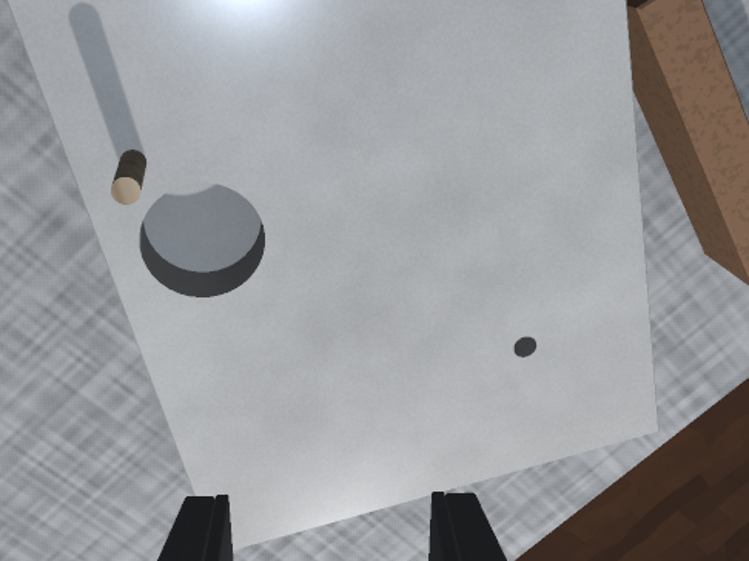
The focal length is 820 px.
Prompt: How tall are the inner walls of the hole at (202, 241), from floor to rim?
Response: 0.7 inches.

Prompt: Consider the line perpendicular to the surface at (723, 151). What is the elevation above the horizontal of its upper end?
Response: 90 degrees.

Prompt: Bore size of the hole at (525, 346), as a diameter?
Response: 0.3 inches.

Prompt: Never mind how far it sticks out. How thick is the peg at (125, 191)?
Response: 0.3 inches.

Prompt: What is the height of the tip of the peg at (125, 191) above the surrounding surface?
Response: 0.9 inches.

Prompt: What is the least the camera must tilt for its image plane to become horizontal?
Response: 28 degrees.

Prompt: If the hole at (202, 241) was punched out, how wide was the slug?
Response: 1.4 inches.

